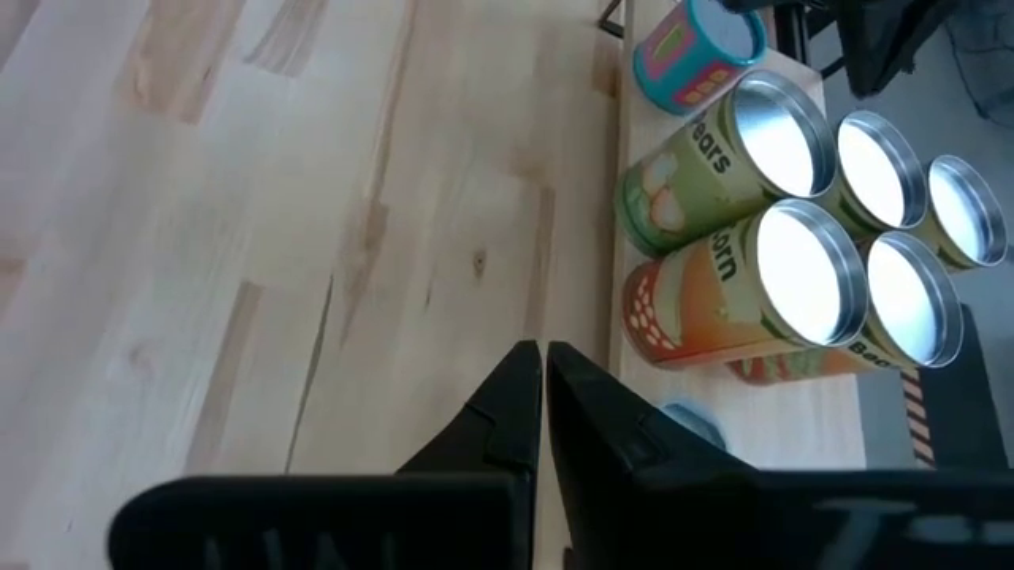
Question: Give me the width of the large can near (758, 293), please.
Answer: ~62 mm

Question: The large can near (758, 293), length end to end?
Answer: ~118 mm

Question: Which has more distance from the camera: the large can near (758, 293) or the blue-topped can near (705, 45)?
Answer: The blue-topped can

